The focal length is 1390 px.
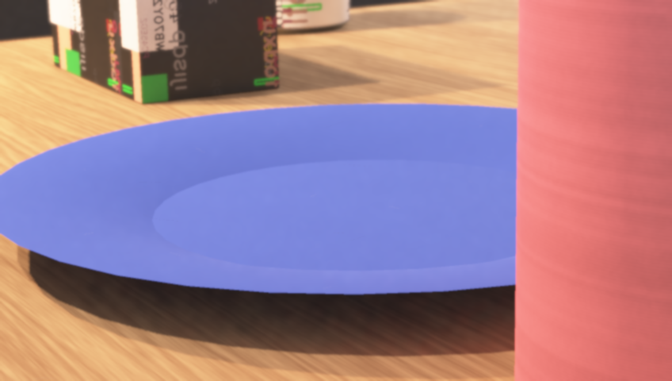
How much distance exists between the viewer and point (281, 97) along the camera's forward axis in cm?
61.4

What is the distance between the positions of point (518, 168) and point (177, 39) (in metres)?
0.362

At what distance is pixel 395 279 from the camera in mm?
318

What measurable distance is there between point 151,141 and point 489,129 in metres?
0.117

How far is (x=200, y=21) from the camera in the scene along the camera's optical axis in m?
0.608

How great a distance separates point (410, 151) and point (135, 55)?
0.573 feet

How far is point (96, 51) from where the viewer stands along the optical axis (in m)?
0.648

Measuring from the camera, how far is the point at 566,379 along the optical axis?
250mm

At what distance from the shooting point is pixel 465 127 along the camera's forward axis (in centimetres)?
48.7

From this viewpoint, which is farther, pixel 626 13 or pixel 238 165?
pixel 238 165

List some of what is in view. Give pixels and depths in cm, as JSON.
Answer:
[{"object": "plate", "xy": [283, 199], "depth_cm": 42.4}]

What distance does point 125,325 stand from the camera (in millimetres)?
329

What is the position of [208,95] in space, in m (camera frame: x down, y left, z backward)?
(-0.042, 0.057, -0.617)

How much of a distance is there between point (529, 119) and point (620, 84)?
27 millimetres

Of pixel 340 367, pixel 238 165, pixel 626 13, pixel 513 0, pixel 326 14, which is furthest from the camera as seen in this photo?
pixel 513 0

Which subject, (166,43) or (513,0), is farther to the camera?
(513,0)

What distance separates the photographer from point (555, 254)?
24.8 cm

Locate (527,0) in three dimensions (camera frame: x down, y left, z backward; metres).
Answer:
(-0.034, -0.034, -0.249)
